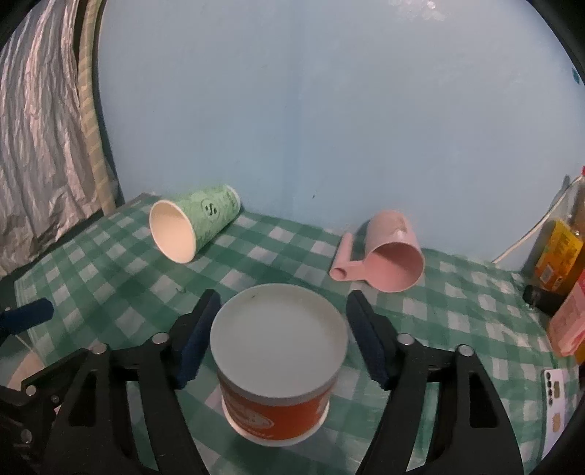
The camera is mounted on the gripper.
Prompt: What's the distance to the green paper cup located at [194, 227] from the camera position? Measure in cm. Roughly is fine. Tell me briefly.
Response: 25 centimeters from the camera.

Prompt: Please tell me the depth of the spot at [390, 84] as seen from the camera. Measure in cm. Roughly is fine. Tell me briefly.
Response: It's roughly 23 centimeters from the lens.

Prompt: How much distance lies between the orange paper cup located at [279, 368] and the pink mug located at [391, 256], point to point? Measure in cm. Roughly is fine. Tell me briefly.
Response: 25 centimeters

Prompt: Need depth of the pink mug located at [391, 256] from the camera. Measure in cm. Roughly is fine. Tell me briefly.
Response: Around 28 centimeters.

Prompt: Let me know the depth of the orange paper cup located at [279, 368]. Measure in cm. Roughly is fine. Tell me briefly.
Response: 7 centimeters, roughly.

Prompt: What's the camera depth reading for the green checked tablecloth located at [109, 277]? Measure in cm. Roughly is fine. Tell me briefly.
Response: Around 24 centimeters.

